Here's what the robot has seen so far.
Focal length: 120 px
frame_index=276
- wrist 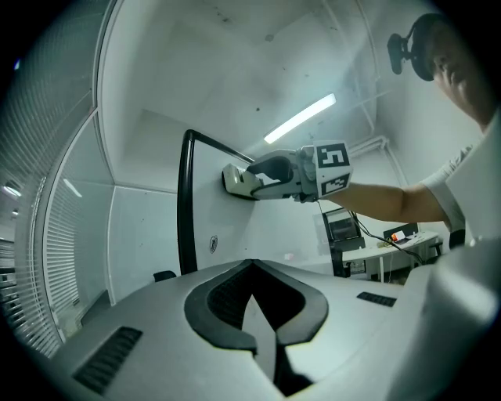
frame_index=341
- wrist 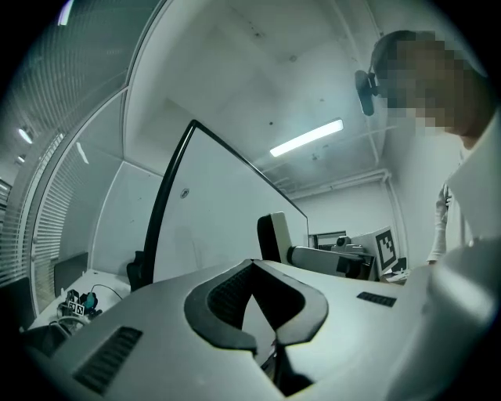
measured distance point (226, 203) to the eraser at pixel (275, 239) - 0.22m
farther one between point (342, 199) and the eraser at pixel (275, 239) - point (342, 199)
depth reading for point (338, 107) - 1.52m
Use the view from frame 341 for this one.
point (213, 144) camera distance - 0.33m
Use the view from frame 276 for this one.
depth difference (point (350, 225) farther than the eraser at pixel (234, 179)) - 2.20m
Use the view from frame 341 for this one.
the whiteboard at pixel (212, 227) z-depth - 0.28m
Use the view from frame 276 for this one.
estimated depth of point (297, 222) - 0.47m
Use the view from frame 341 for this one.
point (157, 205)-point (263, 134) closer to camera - point (157, 205)
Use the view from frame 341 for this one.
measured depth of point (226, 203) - 0.34m
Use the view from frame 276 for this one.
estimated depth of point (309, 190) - 0.20m
